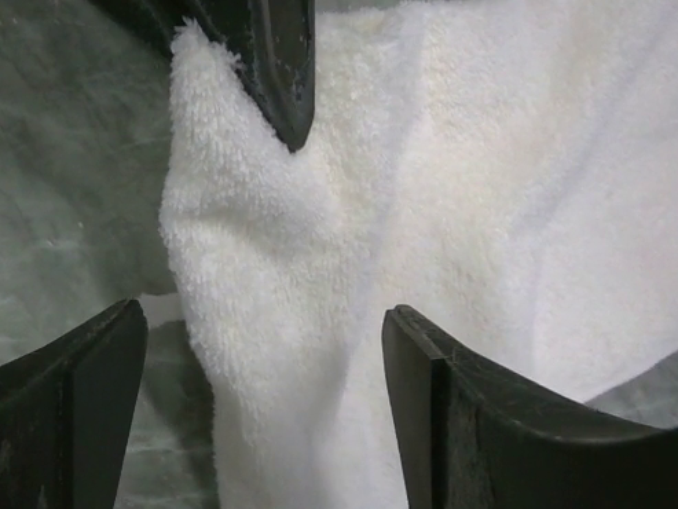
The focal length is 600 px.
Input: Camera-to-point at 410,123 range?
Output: ~20 cm.
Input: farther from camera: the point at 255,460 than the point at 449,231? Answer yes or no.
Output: No.
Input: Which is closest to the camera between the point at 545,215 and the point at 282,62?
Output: The point at 282,62.
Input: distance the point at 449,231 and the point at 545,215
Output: ~4 cm.
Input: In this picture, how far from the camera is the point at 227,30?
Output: ~12 cm.
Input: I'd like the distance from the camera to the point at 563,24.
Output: ~22 cm.
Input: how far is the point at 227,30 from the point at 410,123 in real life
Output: ~9 cm.
